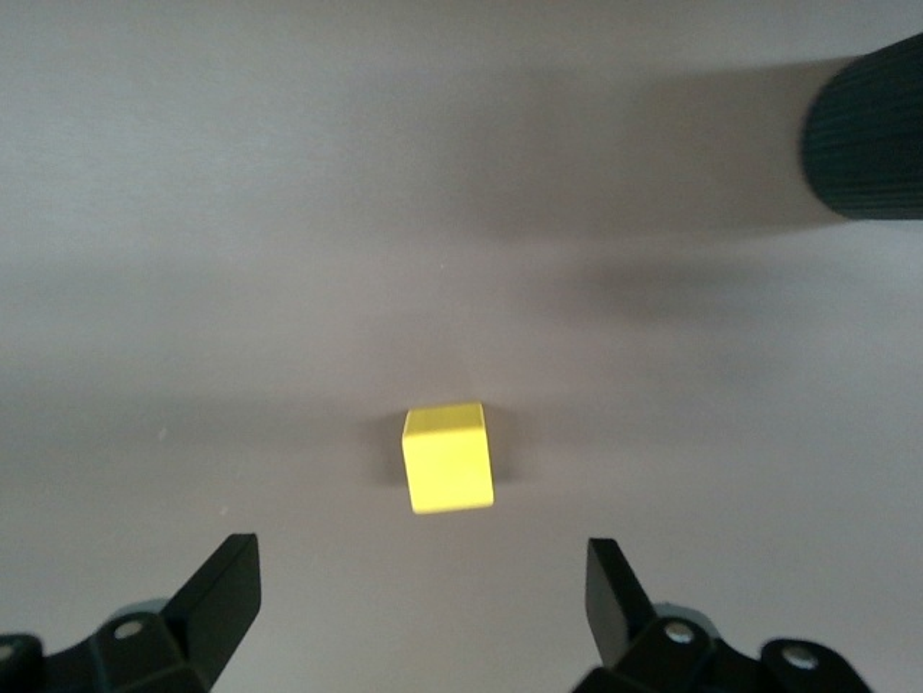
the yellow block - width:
4.8 cm.
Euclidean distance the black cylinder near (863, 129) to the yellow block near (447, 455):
28.2 cm.
